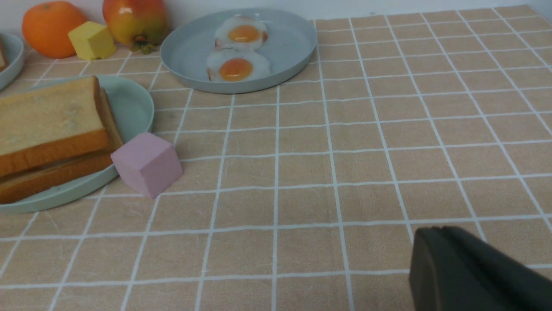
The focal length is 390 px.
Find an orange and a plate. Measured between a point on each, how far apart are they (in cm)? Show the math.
Orange: pixel (52, 17), depth: about 48.3 cm
Plate: pixel (288, 48), depth: about 48.6 cm
Offset in the image plane: about 29.2 cm
Depth offset = 48.6 - 48.3 = 0.3 cm
Total distance = sqrt(offset in the image plane^2 + depth offset^2) = sqrt(29.2^2 + 0.3^2) = 29.2 cm
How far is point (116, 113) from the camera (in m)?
0.404
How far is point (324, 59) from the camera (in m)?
0.465
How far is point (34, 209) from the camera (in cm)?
31.2
